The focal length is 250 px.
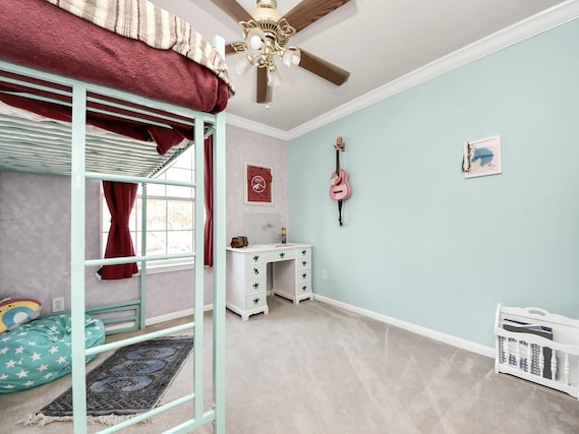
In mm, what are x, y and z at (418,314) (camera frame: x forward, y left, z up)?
(2342, -1213, -916)

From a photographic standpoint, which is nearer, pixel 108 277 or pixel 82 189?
pixel 82 189

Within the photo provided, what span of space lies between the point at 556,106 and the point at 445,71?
0.85 m

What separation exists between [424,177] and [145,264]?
2.86 meters

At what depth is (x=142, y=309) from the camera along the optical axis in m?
2.54

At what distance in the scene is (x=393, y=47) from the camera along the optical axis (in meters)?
2.01

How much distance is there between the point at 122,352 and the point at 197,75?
2194 millimetres

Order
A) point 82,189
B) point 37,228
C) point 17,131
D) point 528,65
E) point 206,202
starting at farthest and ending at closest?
point 206,202 → point 37,228 → point 528,65 → point 17,131 → point 82,189

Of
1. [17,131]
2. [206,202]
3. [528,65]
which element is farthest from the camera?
[206,202]

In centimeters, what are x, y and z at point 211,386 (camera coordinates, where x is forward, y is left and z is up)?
(164, 51, -111)

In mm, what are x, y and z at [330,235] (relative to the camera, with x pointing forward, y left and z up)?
(3215, -524, -236)

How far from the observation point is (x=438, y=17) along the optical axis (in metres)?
1.71

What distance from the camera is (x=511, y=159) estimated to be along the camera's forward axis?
6.04ft

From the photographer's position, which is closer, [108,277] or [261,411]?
[261,411]

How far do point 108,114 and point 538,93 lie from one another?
8.52 feet

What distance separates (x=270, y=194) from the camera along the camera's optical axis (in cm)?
365

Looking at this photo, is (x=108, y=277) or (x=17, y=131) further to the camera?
(x=108, y=277)

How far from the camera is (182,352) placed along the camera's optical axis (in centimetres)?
204

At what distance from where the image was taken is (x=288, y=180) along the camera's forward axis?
12.7ft

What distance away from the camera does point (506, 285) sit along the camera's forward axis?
73.3 inches

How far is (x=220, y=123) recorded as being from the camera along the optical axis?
3.43 feet

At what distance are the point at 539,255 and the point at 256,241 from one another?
2834 millimetres

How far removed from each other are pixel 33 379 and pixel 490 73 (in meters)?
3.83
